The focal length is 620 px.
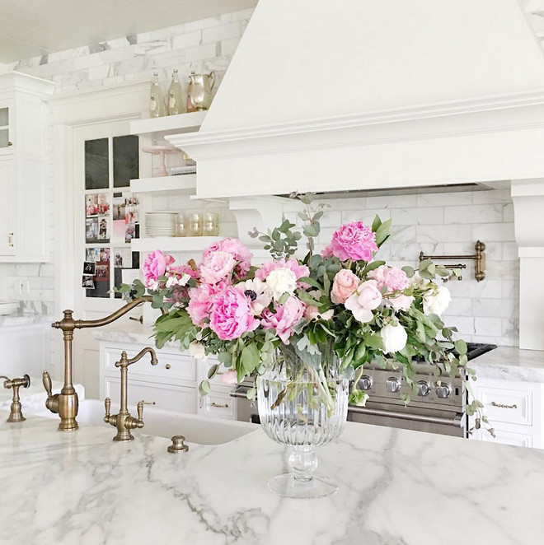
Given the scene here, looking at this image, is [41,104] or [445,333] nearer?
[445,333]

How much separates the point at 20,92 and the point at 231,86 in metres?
2.17

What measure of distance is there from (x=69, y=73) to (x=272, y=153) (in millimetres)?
2401

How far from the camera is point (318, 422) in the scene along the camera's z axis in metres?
1.15

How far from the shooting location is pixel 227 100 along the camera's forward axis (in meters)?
3.20

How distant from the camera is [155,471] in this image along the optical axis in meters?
1.29

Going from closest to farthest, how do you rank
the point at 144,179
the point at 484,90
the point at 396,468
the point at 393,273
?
1. the point at 393,273
2. the point at 396,468
3. the point at 484,90
4. the point at 144,179

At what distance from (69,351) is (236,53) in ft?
6.96

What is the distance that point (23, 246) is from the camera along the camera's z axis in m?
4.66

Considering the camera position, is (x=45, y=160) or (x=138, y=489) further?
(x=45, y=160)

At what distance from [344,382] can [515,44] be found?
6.52 ft

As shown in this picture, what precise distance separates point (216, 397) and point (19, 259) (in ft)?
7.32

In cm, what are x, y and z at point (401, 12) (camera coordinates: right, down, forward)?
(58, -115, 277)

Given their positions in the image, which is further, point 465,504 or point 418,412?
point 418,412

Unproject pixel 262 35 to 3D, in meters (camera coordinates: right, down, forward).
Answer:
(-0.05, -1.18, 3.10)

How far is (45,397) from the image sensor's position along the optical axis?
2.04m

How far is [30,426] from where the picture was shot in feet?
5.47

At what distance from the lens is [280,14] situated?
3.06 m

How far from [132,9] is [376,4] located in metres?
1.81

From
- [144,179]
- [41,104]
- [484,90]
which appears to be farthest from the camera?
[41,104]

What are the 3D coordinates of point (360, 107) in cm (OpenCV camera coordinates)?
(40, -75, 284)

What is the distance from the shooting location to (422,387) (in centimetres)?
270

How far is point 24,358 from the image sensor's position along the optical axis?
4.71 m
